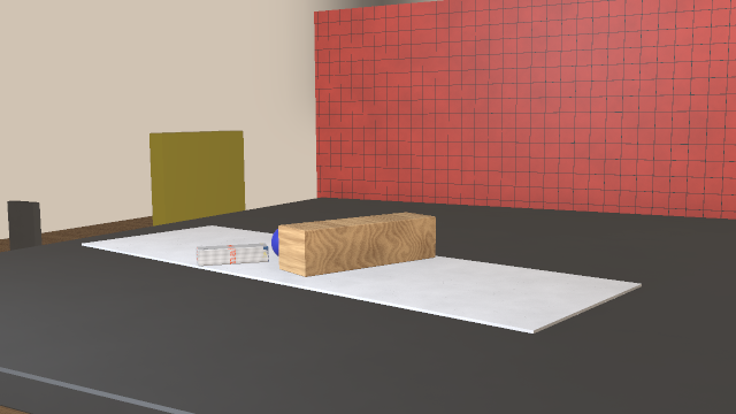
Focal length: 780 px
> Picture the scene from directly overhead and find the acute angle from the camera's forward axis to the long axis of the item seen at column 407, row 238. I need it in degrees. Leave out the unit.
54
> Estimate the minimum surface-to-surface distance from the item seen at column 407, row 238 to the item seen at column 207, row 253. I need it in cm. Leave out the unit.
4.5
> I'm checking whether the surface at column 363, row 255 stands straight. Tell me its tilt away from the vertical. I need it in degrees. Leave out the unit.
0
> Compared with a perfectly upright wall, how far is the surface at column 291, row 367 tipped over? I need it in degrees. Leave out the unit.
90
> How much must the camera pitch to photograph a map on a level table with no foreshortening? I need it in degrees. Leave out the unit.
83
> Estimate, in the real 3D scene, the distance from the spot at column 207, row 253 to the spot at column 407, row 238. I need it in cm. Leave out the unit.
22.3
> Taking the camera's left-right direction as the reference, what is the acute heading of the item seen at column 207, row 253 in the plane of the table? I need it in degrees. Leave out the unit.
17
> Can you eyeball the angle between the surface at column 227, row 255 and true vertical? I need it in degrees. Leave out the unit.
1
